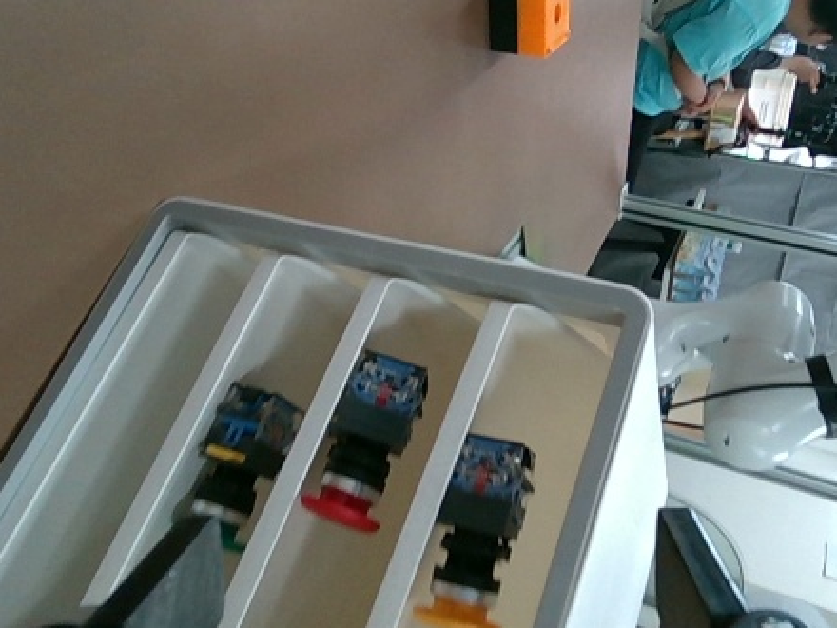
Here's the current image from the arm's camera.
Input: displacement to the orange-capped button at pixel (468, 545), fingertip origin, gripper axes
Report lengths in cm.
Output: 0.2 centimeters to the right, 7.3 centimeters down, 13.7 centimeters forward
